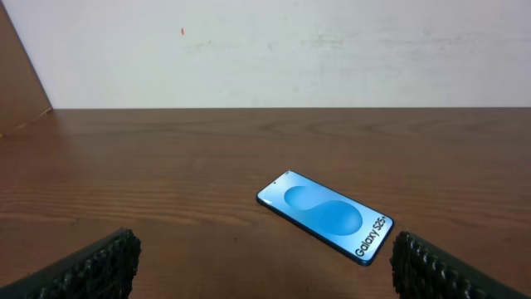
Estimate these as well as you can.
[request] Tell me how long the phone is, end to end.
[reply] 15.3 cm
